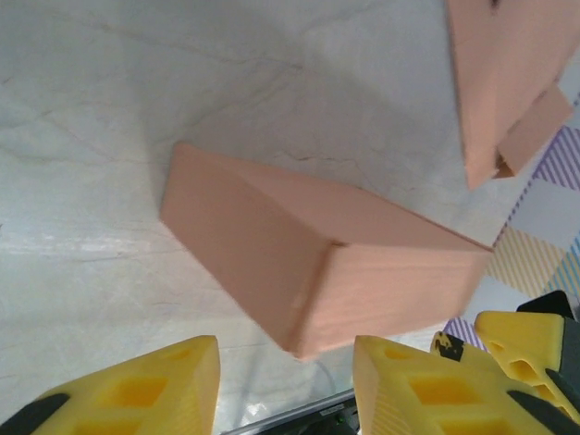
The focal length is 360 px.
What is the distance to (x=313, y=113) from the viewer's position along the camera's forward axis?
0.213 meters

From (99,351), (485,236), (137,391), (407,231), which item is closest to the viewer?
(137,391)

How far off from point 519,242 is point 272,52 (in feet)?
1.899

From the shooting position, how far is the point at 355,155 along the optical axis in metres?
0.254

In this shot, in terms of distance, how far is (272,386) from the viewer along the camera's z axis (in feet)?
1.043

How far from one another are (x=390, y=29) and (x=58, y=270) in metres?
0.226

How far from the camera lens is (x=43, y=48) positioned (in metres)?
0.122

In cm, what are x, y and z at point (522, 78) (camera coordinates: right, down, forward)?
(21.7, -13.0, 34.0)

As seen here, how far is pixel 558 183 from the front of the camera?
57.2cm

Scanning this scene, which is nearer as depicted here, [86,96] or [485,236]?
[86,96]

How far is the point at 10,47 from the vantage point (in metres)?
0.117

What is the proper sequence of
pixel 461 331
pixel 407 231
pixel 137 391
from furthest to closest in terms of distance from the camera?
pixel 461 331 > pixel 407 231 > pixel 137 391

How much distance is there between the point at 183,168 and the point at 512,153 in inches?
14.14

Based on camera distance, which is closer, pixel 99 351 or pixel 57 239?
pixel 57 239

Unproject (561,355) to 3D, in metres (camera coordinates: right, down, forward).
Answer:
(0.126, 0.065, 0.170)

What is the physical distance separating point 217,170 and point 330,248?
0.063 meters

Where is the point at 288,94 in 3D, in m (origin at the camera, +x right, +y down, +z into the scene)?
(-0.001, -0.066, 0.196)

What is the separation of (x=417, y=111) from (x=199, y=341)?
253 mm

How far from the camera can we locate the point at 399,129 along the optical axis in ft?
0.896

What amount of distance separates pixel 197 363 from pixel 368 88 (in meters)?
0.207

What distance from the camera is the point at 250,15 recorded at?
164 millimetres

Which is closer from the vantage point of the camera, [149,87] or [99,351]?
[149,87]

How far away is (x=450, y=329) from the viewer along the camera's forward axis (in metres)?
0.644
